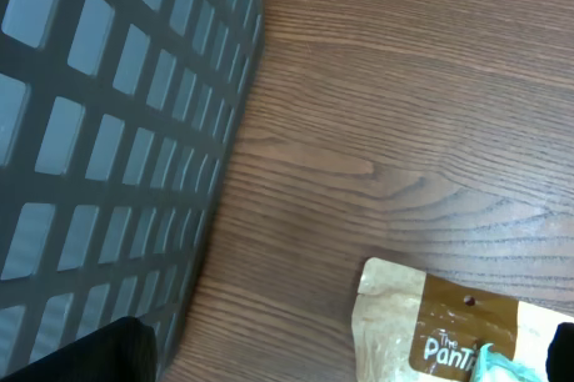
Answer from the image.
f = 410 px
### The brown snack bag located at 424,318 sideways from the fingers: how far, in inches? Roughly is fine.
About 2 in to the right.

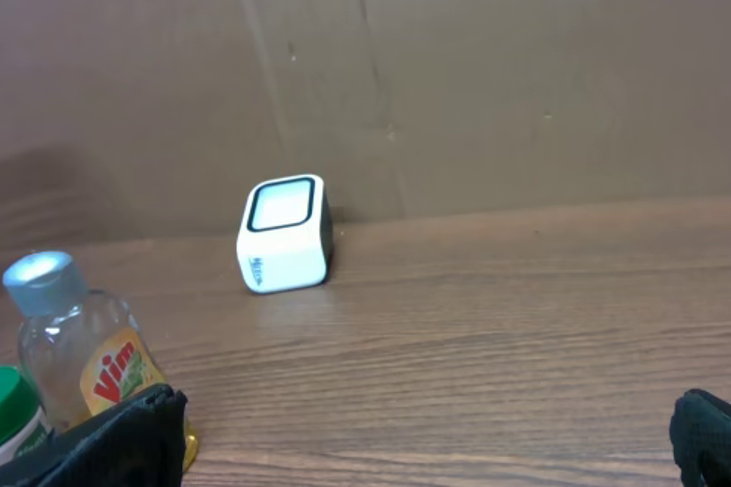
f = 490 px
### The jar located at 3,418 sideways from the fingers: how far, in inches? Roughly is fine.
About 10 in to the left.

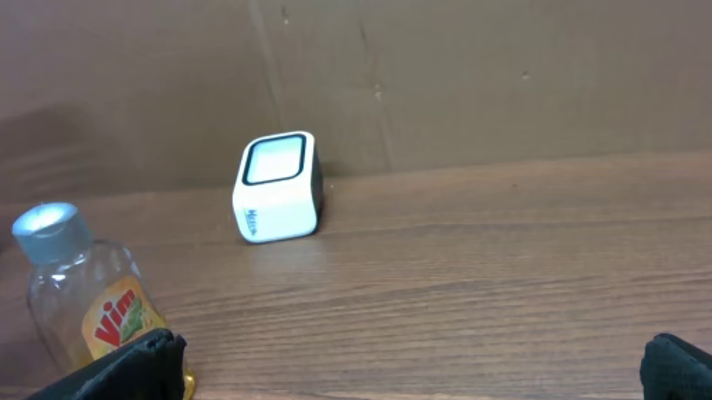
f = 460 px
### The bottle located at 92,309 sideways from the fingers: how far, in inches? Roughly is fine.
About 8 in to the left.

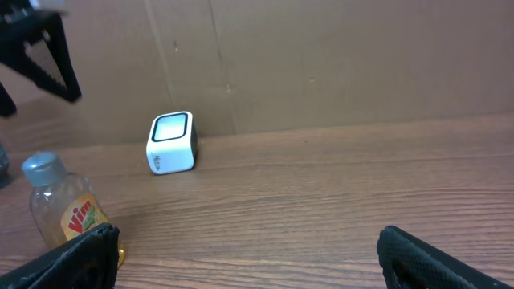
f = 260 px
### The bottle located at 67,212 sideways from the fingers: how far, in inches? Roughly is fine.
About 8 in to the left.

